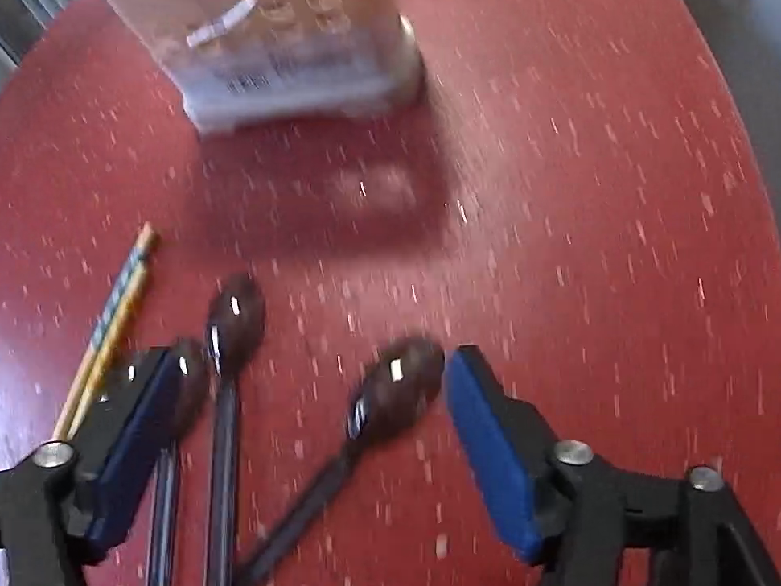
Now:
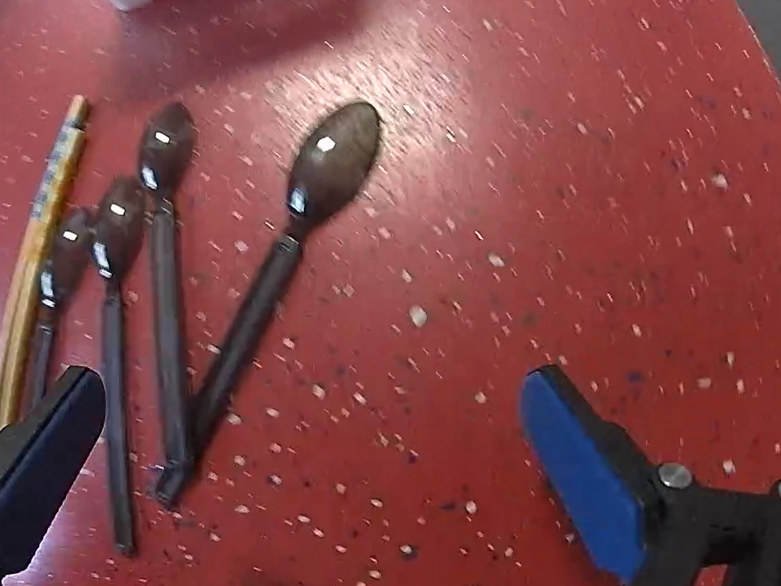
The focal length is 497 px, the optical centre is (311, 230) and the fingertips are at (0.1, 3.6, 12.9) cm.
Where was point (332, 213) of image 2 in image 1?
[385, 440]
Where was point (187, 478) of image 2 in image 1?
out of view
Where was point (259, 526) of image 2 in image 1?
out of view
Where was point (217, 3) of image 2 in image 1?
[301, 164]
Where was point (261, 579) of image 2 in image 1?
out of view
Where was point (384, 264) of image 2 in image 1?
[422, 498]
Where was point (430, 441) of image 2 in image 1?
out of view
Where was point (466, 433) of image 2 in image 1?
out of view
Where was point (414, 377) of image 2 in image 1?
out of view
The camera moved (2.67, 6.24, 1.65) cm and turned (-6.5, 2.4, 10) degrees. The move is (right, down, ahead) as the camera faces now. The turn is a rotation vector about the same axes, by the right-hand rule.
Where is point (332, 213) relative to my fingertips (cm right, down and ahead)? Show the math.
Same point in image 1: (385, 440)
Lens distortion: too large to triangulate
Estimated depth ≈ 17.4 cm
Right of the camera = (x - centre x) · depth / focal length = (332 - 311) · 17.4 / 497 = 0.7 cm
Down from the camera = (y - centre y) · depth / focal length = (213 - 230) · 17.4 / 497 = -0.6 cm
Offset = (right, down, depth) - fingertips = (0.7, -0.6, 17.4) - (0.1, 3.6, 12.9) = (0.6, -4.2, 4.5) cm
Between the fingers? no
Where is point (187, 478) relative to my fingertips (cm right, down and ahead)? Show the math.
Same point in image 1: out of view, so can't triangulate
Estimated depth ≈ 15.5 cm
Right of the camera ≈ -4.3 cm
Down from the camera ≈ 8.7 cm
Offset = (right, down, depth) - fingertips = (-4.3, 8.7, 15.5) - (0.1, 3.6, 12.9) = (-4.4, 5.1, 2.6) cm
Between the fingers? no
